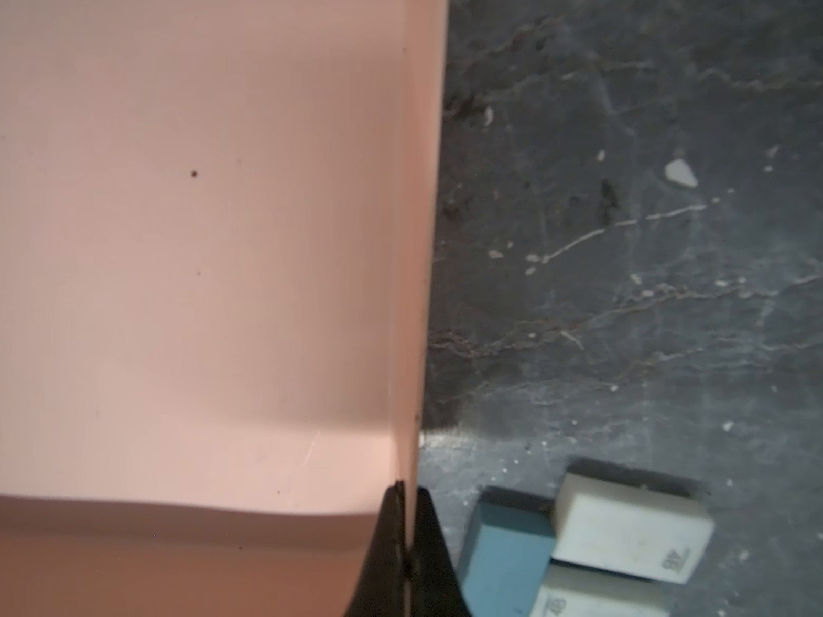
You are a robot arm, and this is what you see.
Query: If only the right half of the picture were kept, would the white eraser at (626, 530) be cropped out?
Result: no
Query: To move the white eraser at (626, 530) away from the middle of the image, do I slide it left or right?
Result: right
